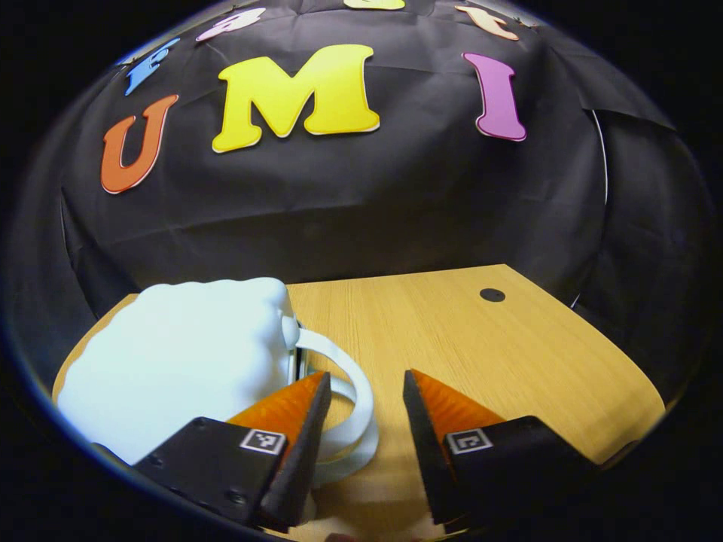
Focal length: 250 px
distance camera the spot at (395, 117)
(in centimeters) A rough figure will do. Number only.
Answer:
38
Which has the lower depth value, the spot at (524, 333) or the spot at (347, 266)?
Answer:
spot at (524, 333)
Out of the spot at (515, 206) and the spot at (492, 135), which is closer in?
Answer:
spot at (492, 135)
How much larger is the depth of the spot at (352, 270) than that of the spot at (419, 337), in centimeters? A rough figure will do. Number only.
Answer:
19
